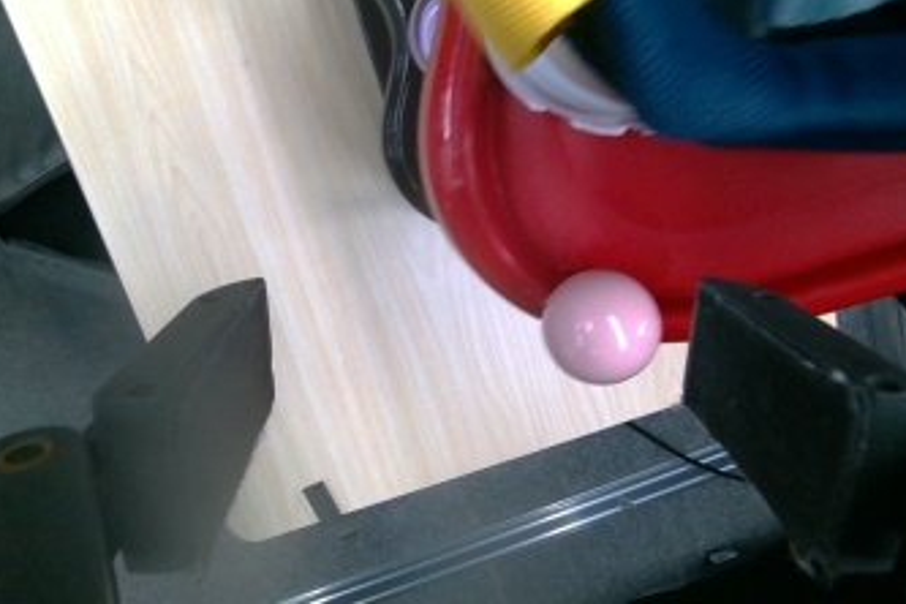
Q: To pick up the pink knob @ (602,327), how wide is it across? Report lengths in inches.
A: I'd estimate 1.2 inches.
